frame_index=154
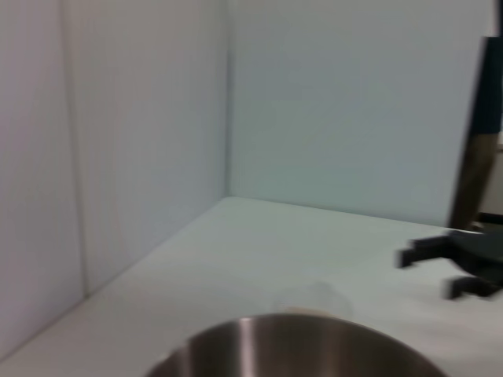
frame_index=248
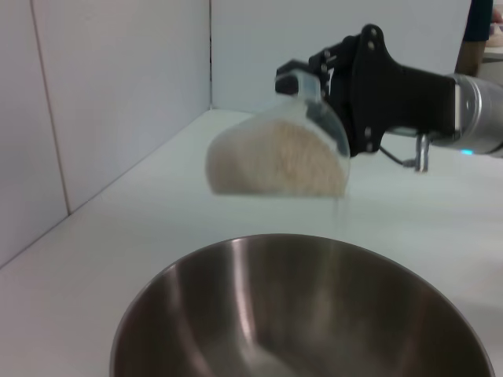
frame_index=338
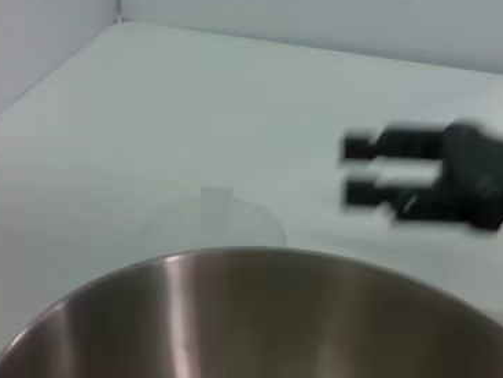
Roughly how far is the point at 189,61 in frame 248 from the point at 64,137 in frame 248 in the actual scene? ~11.8 inches
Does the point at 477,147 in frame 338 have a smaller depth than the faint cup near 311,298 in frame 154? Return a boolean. True
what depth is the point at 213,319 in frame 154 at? ~21.3 inches
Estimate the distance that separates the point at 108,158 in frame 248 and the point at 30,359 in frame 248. ~11.3 inches
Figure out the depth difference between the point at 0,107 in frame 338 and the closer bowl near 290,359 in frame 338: ~10.6 inches
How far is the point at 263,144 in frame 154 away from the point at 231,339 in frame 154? ~20.4 inches
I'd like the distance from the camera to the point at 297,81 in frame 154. ~32.1 inches
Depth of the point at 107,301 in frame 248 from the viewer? ~17.4 inches
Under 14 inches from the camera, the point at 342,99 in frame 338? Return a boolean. False
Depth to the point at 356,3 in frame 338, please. ~31.4 inches
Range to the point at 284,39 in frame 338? ~32.6 inches
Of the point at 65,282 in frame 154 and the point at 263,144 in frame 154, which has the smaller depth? The point at 65,282 in frame 154
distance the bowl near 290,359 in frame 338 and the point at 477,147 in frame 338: ~5.8 inches
